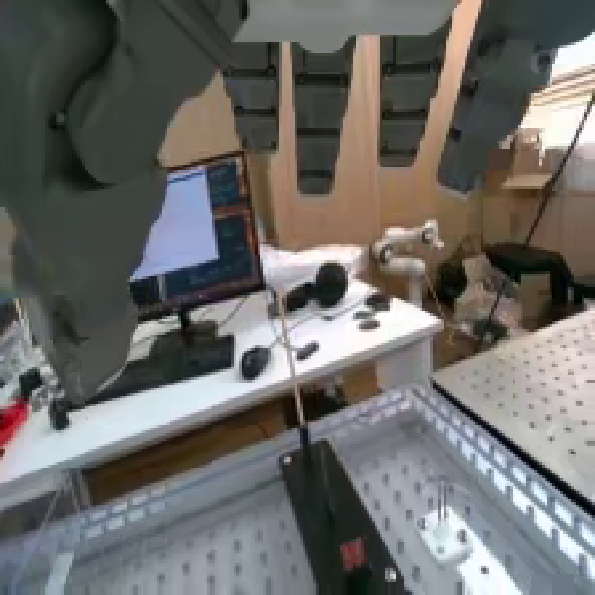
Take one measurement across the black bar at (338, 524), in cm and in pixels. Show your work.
Actual size ≈ 6.7 cm
Edge pixels: (301, 537), (366, 515)
Size in the image = sqrt((366 - 301)^2 + (537 - 515)^2) = 69 px
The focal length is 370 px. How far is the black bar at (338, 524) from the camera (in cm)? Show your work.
Depth = focal length * actual size / size in the image = 370 * 6.7 / 69 = 35.9 cm
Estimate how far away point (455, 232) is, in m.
3.171
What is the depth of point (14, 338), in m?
1.027
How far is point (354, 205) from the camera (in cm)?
275.7
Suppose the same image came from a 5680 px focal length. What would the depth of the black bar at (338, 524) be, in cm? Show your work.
Depth = focal length * actual size / size in the image = 5680 * 6.7 / 69 = 551.5 cm
